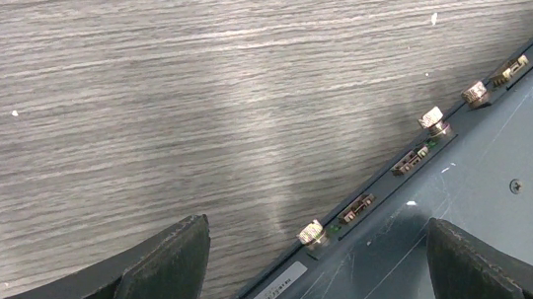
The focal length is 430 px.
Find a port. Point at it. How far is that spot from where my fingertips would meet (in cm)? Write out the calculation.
Where the fingertips would meet: pixel (317, 228), depth: about 14.9 cm
Port: pixel (356, 207), depth: about 16.6 cm
Forward = object depth - fingertip depth = 16.6 - 14.9 = 1.7 cm
Right of the fingertips: about 1.5 cm
Down from the fingertips: about -0.6 cm
Distance = sqrt(forward^2 + right^2 + down^2) = sqrt(1.7^2 + 1.5^2 + (-0.6)^2) = 2.3 cm
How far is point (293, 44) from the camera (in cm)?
18.7
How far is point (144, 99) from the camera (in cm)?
17.1
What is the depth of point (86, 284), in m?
0.086
